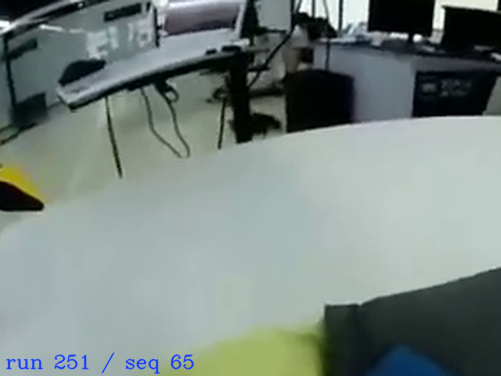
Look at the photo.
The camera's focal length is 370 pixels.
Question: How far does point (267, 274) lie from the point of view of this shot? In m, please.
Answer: 0.240 m

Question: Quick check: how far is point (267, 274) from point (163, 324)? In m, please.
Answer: 0.075 m

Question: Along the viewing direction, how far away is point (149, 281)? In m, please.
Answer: 0.255 m

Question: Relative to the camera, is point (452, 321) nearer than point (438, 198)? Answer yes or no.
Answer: Yes

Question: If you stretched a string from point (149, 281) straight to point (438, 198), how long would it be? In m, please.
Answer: 0.254 m

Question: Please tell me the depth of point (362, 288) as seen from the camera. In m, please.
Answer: 0.213 m

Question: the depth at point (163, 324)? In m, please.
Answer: 0.213 m

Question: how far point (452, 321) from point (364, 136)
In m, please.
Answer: 0.350 m

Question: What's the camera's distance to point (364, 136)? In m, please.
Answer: 0.480 m

